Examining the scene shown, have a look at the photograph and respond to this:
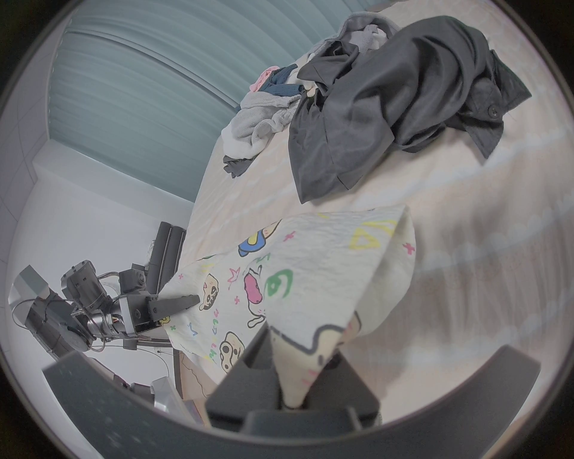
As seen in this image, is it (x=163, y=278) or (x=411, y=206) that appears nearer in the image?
(x=411, y=206)

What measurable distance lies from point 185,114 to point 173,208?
1.345m

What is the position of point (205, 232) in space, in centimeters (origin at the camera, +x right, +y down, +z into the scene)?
(-27.2, 0.8, 48.6)

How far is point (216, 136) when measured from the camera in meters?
1.375

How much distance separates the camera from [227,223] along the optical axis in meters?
0.385

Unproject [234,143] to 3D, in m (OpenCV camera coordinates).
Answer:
(-0.141, -0.232, 0.375)

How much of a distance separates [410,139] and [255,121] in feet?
1.207

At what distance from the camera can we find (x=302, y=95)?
0.296m

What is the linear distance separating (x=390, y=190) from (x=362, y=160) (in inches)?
2.04

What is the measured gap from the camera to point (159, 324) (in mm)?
149

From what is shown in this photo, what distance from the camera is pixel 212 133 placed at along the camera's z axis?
1.334m

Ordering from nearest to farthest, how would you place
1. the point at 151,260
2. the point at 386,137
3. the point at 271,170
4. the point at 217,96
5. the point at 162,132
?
the point at 386,137 < the point at 271,170 < the point at 217,96 < the point at 162,132 < the point at 151,260

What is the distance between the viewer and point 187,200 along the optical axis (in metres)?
2.154

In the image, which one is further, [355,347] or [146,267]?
[146,267]

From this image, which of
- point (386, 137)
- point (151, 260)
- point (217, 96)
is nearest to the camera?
point (386, 137)

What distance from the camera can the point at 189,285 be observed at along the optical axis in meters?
0.180

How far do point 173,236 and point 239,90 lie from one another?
1.903m

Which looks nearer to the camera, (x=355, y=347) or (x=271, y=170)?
(x=355, y=347)

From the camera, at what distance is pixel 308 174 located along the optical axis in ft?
0.497

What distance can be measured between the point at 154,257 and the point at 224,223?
191.4 centimetres

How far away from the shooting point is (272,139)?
1.236 feet

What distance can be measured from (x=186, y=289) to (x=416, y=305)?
25.5 centimetres

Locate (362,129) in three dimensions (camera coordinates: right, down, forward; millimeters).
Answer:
(59, -78, 100)
